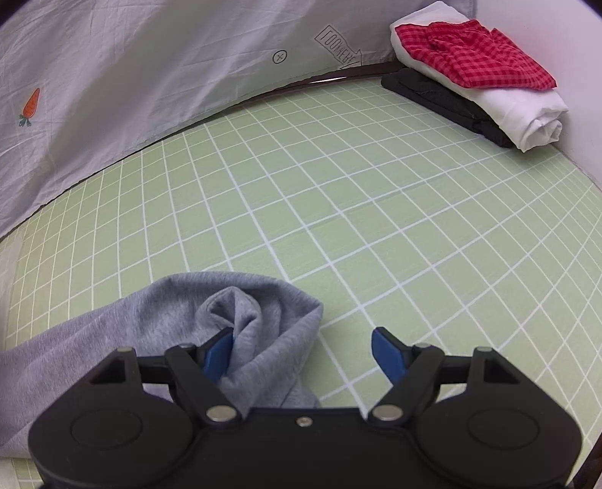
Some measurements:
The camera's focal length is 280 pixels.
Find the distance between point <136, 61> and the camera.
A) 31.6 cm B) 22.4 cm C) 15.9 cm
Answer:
A
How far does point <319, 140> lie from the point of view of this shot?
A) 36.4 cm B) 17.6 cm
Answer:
A
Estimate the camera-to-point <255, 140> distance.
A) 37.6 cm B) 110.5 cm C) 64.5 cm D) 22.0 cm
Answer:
A
